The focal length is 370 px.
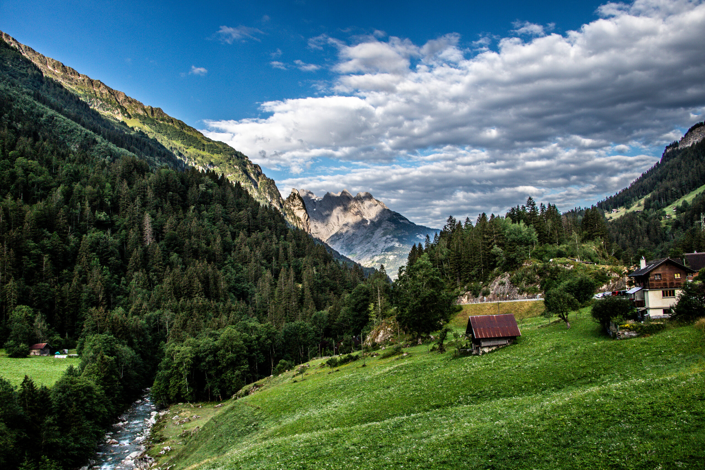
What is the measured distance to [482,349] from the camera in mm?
52812

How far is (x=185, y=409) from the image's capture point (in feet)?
261

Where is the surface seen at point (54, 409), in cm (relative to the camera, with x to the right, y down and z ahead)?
(-4328, 2532, 5325)

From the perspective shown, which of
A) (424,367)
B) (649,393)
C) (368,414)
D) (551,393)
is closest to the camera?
(649,393)

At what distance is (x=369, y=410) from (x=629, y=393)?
71.8 feet

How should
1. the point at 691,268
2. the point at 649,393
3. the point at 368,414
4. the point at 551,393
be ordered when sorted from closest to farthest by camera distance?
the point at 649,393 < the point at 551,393 < the point at 368,414 < the point at 691,268

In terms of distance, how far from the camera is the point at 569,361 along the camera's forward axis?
116 ft

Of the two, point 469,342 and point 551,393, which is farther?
point 469,342

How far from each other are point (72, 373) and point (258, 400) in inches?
1444

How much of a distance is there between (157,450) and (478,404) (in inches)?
1945

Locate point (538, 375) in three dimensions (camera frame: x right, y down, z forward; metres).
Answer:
(17.13, 12.91, 33.72)

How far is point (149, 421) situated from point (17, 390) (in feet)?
74.6

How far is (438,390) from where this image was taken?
121 ft

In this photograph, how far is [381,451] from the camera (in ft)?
80.6

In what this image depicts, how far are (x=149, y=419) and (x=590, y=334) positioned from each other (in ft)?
261

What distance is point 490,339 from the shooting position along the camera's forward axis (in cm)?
5281

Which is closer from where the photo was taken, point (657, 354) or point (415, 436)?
point (415, 436)

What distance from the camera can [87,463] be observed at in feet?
169

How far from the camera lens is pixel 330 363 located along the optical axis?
244 feet

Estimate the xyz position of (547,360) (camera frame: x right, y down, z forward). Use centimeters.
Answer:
(2025, 1299, 3794)

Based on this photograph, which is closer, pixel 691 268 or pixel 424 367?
pixel 424 367

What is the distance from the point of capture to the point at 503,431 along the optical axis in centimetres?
2198

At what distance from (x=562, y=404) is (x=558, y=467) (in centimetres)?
767
